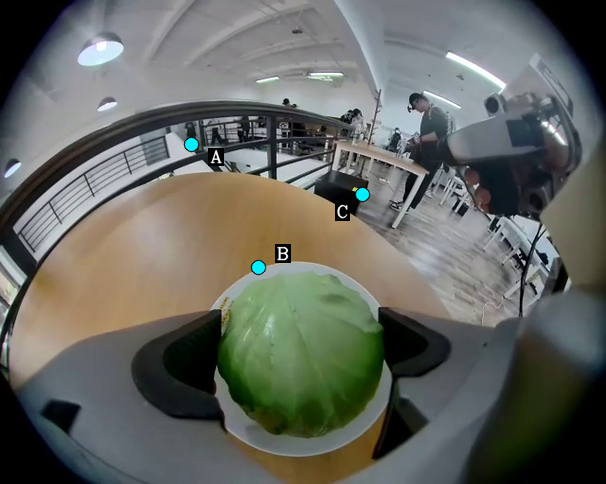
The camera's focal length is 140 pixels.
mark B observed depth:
14.0 cm.
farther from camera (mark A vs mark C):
Mark A.
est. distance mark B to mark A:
671.9 cm.
